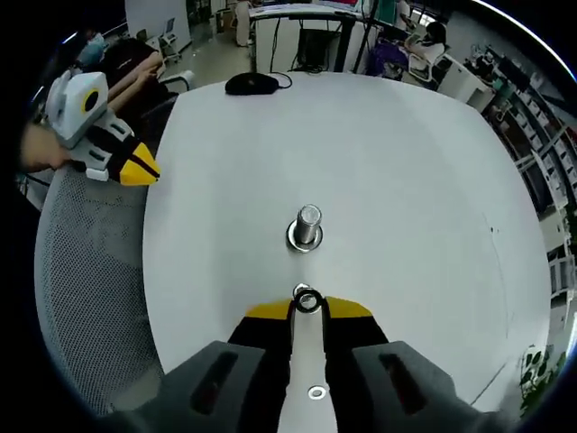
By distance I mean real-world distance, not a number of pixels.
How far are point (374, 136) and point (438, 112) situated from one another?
331mm

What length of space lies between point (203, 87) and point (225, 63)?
7.811ft

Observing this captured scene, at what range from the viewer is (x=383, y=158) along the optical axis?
0.27 m

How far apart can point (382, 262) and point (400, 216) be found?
0.233ft

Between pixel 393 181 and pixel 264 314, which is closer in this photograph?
pixel 264 314

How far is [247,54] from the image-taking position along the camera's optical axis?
76.45 inches

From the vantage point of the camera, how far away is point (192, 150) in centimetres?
25.5

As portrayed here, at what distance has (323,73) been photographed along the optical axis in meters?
0.38

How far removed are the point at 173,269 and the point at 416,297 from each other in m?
0.30

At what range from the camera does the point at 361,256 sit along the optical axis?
207 mm

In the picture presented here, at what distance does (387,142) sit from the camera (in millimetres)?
290

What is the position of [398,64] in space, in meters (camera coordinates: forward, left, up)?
(1.279, -1.002, 1.522)

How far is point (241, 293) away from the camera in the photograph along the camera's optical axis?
181 millimetres

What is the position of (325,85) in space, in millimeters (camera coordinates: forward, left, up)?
(355, -58, 291)

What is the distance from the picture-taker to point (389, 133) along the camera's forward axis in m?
0.30

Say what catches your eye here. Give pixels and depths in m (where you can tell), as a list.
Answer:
- thick bolt (306, 228): 0.154 m
- white table (406, 180): 0.258 m
- spare washer (316, 392)

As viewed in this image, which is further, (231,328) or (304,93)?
(304,93)

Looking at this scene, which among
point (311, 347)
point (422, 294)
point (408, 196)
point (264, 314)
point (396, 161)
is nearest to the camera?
point (264, 314)
